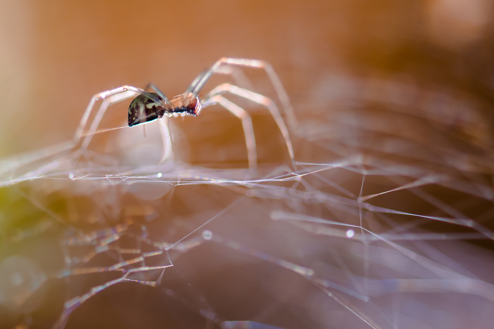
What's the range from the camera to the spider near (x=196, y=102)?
2.0 cm
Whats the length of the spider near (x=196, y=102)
1.2 cm
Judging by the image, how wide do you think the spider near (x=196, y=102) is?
0.7 cm
